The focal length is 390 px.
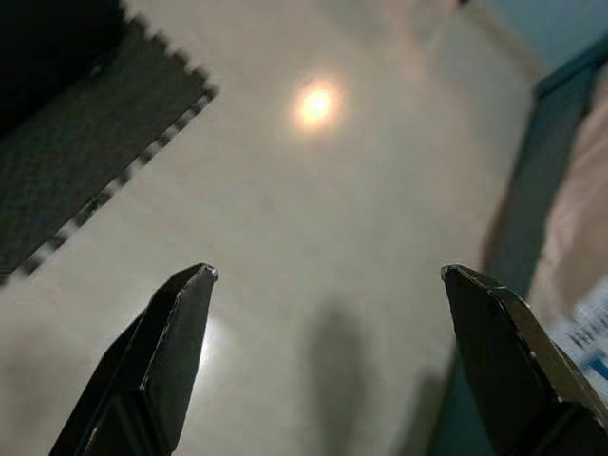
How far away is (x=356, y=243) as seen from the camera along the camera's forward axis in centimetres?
88.1

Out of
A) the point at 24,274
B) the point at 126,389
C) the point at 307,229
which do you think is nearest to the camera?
the point at 126,389

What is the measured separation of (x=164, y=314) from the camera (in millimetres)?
82

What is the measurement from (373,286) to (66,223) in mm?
603

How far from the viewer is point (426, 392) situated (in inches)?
33.72

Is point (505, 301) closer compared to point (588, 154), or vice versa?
point (505, 301)

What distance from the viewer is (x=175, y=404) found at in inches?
3.14

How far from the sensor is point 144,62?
795 mm

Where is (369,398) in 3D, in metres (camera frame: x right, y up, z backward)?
(0.122, -0.340, -0.794)

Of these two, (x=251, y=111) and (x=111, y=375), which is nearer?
(x=111, y=375)

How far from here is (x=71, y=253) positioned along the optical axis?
64.0cm

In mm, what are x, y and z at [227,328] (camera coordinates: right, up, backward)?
(-148, -178, -714)

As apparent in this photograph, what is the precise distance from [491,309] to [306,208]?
771mm

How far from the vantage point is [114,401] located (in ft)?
0.215

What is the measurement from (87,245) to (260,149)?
38.9 cm

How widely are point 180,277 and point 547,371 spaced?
0.263 ft

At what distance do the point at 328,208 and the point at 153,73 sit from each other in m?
0.460

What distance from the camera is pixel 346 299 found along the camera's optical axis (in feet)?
2.713

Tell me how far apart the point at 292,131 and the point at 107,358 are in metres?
0.865

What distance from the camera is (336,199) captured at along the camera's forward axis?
89.6cm

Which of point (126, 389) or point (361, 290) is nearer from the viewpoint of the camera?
point (126, 389)

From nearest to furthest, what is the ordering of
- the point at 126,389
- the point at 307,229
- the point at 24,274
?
the point at 126,389, the point at 24,274, the point at 307,229

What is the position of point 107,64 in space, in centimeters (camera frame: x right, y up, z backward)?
(-39.7, 33.0, -76.8)
